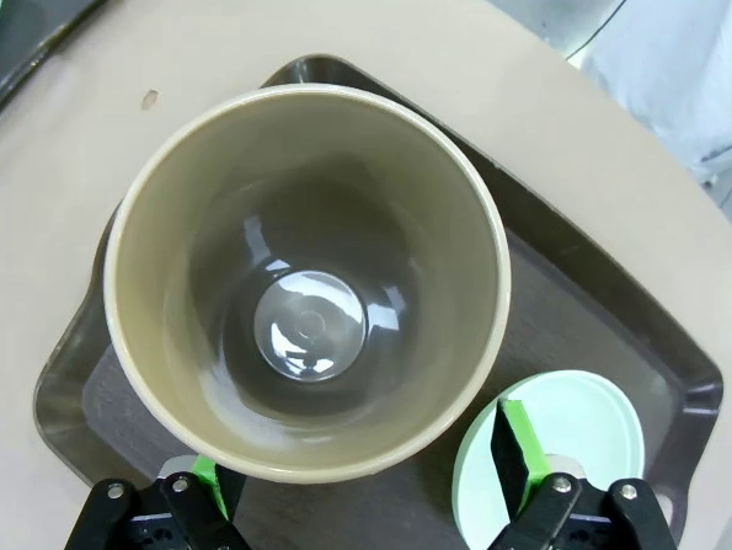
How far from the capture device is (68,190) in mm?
244

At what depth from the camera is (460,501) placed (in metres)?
0.183

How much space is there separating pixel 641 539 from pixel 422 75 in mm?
295

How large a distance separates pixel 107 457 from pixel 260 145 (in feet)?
0.683

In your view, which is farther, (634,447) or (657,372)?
(657,372)

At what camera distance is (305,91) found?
0.094m

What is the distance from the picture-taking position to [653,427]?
26.3 centimetres

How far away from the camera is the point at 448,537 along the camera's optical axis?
0.232 m

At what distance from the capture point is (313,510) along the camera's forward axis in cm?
22.7

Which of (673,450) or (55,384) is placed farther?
(673,450)

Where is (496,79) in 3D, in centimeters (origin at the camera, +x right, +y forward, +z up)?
(9.6, 29.8, 14.4)

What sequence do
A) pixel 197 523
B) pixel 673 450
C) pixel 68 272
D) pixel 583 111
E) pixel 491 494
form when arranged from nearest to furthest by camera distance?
pixel 197 523, pixel 491 494, pixel 68 272, pixel 673 450, pixel 583 111

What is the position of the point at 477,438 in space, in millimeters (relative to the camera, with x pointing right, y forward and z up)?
(51, 190, -74)

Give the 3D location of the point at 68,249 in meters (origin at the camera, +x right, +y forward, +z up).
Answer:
(-0.187, 0.238, 0.017)

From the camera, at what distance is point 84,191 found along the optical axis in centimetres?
24.5

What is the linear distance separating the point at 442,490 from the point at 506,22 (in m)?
0.346

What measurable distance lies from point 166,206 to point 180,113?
196 mm

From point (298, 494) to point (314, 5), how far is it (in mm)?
331

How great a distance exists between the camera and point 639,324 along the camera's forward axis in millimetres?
266

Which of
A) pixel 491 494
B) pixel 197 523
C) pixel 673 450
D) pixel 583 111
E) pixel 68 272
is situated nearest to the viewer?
pixel 197 523

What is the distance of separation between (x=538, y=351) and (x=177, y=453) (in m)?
0.223

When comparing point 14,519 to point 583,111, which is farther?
point 583,111

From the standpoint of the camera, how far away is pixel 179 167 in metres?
0.099
